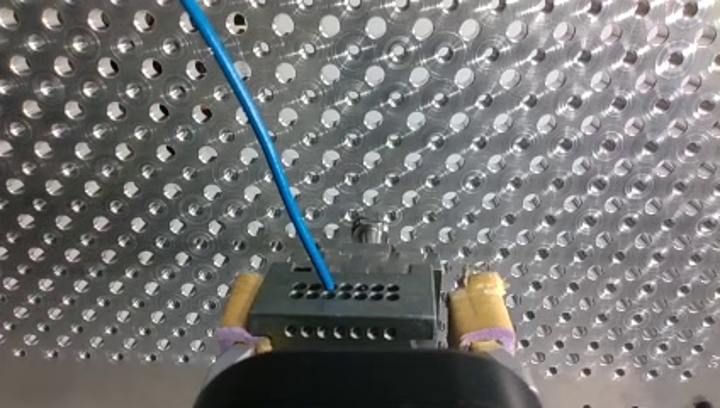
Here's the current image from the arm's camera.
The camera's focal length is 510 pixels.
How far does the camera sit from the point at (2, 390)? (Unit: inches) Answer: The camera is separated from the point at (2, 390) by 12.8 inches.
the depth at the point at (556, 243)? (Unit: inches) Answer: From the lens, the point at (556, 243) is about 10.5 inches away.
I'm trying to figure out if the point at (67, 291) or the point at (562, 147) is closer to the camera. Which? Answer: The nearer to the camera, of the point at (67, 291) and the point at (562, 147), is the point at (562, 147).
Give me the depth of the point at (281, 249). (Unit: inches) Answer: The point at (281, 249) appears at a camera distance of 10.7 inches.
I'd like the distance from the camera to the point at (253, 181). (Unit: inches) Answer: The camera is separated from the point at (253, 181) by 10.0 inches.
